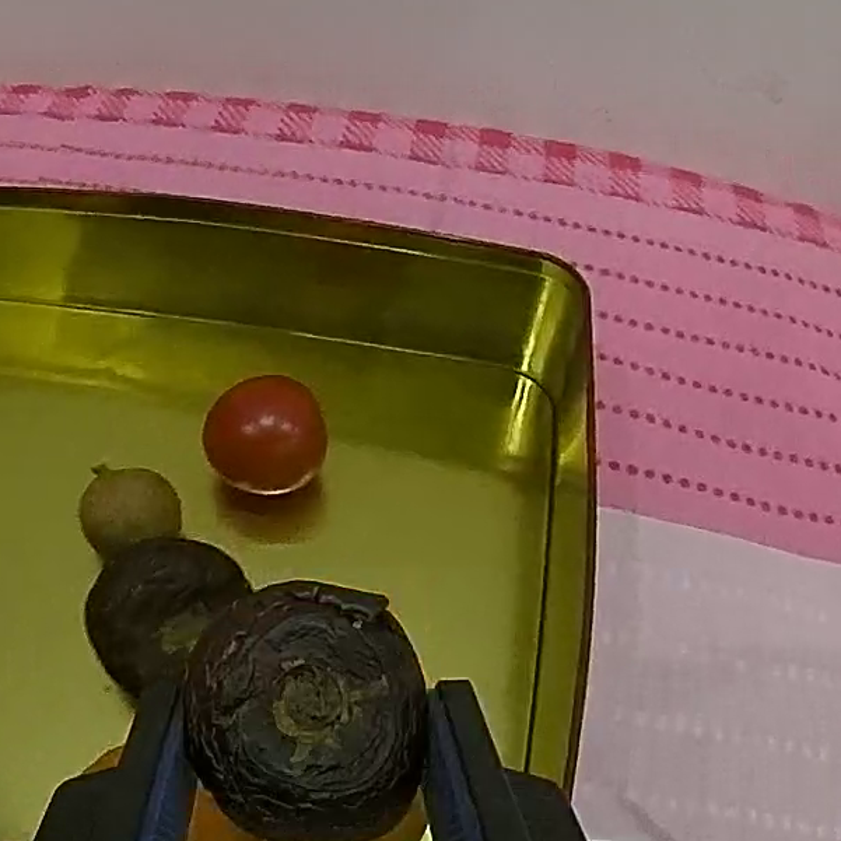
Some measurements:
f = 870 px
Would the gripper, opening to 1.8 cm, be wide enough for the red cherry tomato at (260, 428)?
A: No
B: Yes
A
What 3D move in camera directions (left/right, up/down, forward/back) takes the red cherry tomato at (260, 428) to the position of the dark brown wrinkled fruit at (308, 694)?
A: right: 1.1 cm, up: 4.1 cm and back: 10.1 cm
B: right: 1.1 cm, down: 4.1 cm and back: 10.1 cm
B
